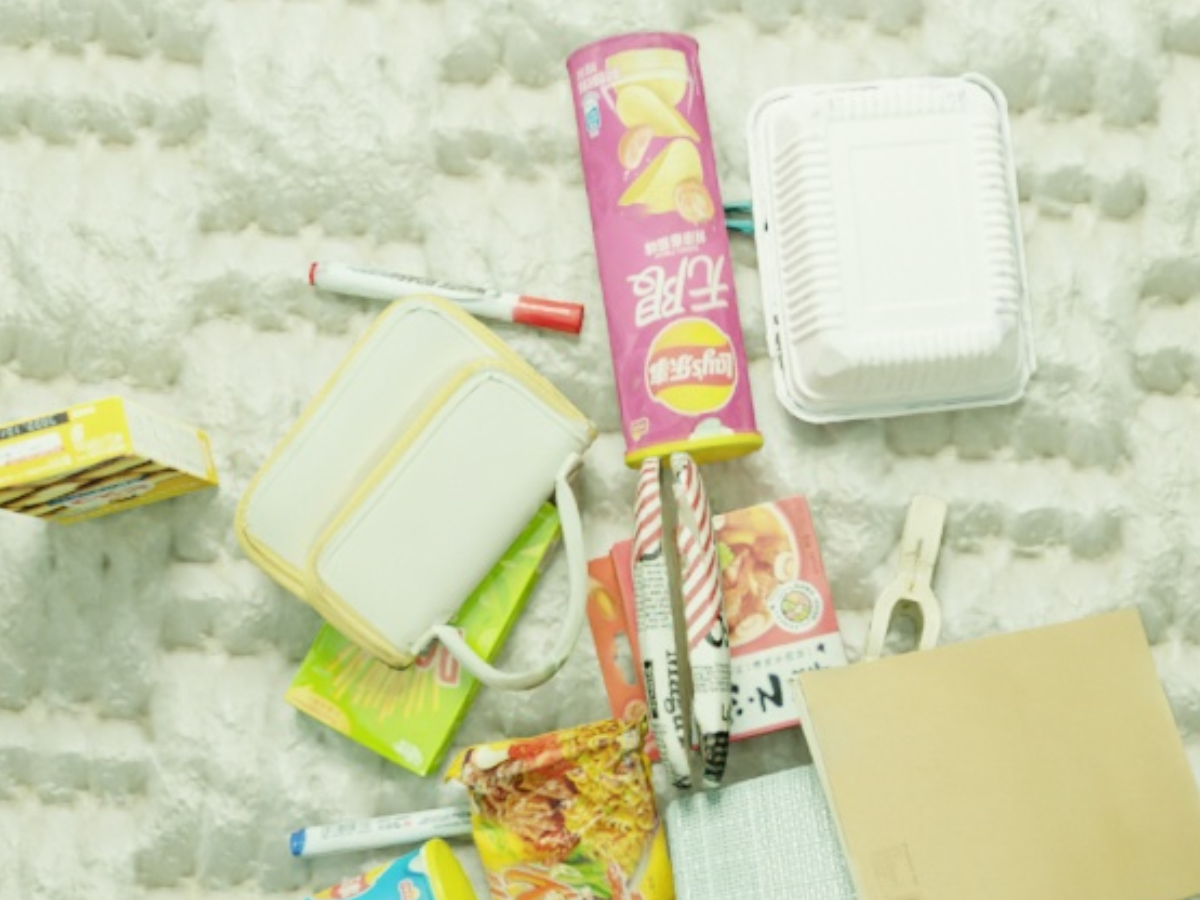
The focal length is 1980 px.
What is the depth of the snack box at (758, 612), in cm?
101.1
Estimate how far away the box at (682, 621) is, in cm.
95.7
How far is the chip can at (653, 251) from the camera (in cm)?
100.3
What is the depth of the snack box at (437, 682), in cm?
102.9
